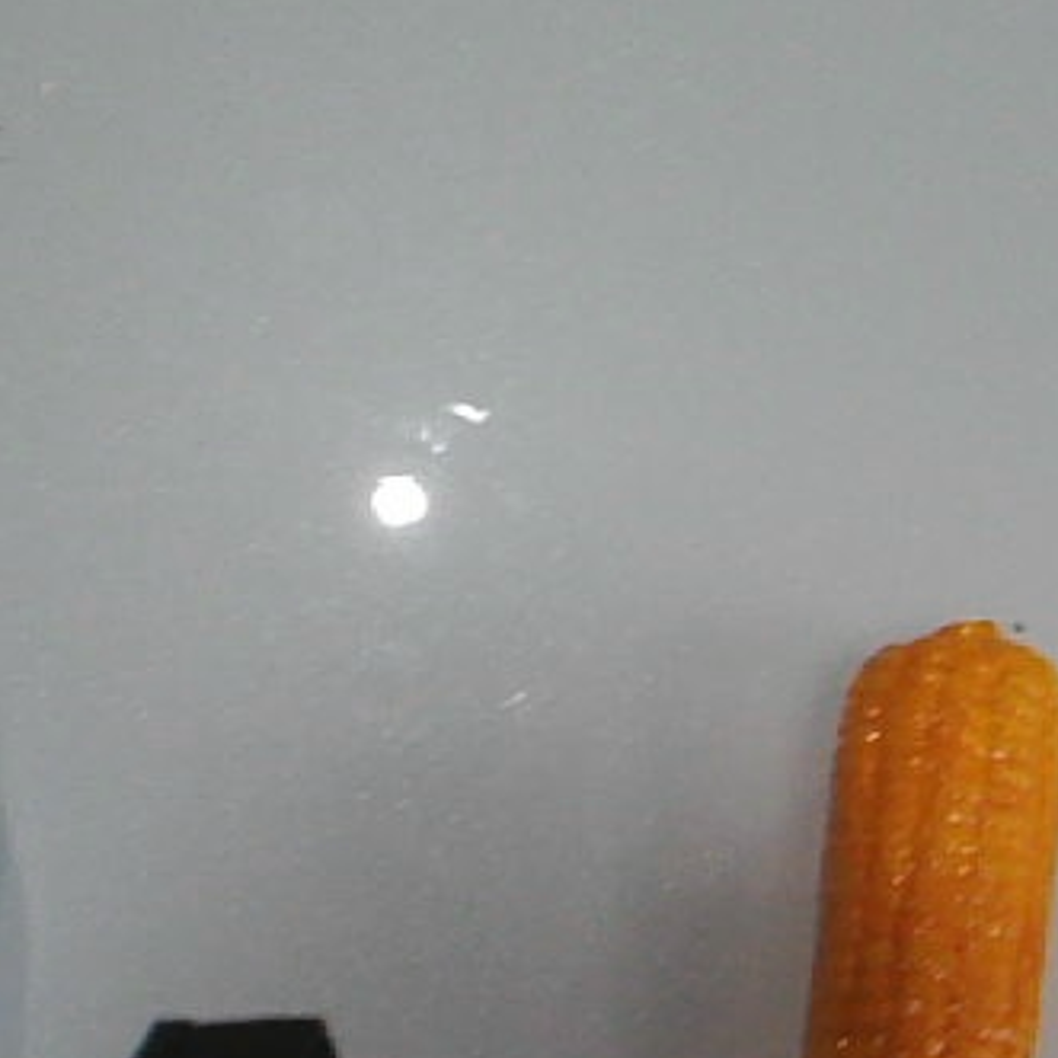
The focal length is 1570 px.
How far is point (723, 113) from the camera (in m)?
0.394
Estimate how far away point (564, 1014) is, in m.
0.306
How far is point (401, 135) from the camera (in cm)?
38.9
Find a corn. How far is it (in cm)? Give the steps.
Pixel: (954, 739)
Endpoints: (812, 1006), (1034, 1031)
Span in the image = √((1034 - 812)² + (1031 - 1006)²) = 223 px
Physical span ≈ 3.8 cm
Distance = focal length · physical span / span in the image = 1570 · 3.8 / 223 = 26.8 cm
